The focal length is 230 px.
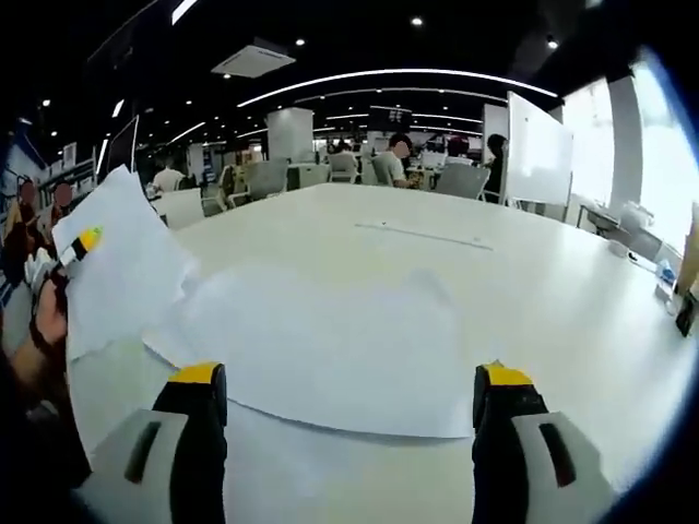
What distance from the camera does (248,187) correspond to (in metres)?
2.389

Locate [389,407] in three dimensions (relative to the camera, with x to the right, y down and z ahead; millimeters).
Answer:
(26, 96, 131)

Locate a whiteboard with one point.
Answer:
(535, 147)

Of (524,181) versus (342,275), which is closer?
(342,275)

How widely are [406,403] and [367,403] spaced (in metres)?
0.027

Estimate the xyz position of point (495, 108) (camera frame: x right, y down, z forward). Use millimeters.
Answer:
(3417, -3680, 3655)

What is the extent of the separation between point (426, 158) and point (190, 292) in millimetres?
3679

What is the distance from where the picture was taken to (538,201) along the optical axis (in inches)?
39.96

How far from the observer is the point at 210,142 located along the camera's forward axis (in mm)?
4266

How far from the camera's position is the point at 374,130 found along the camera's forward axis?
2631 millimetres

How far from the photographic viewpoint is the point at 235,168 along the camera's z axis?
7.612 ft

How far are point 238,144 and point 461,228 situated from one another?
574.1 cm

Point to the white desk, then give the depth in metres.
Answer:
(437, 251), 0.363 metres

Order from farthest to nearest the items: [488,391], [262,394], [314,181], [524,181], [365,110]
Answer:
[365,110] → [314,181] → [524,181] → [262,394] → [488,391]

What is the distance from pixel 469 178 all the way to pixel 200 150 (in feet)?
19.231

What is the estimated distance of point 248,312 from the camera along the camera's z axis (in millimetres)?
222

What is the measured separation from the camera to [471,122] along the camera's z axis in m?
4.371

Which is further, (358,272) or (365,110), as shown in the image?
(365,110)

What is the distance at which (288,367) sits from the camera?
163 millimetres
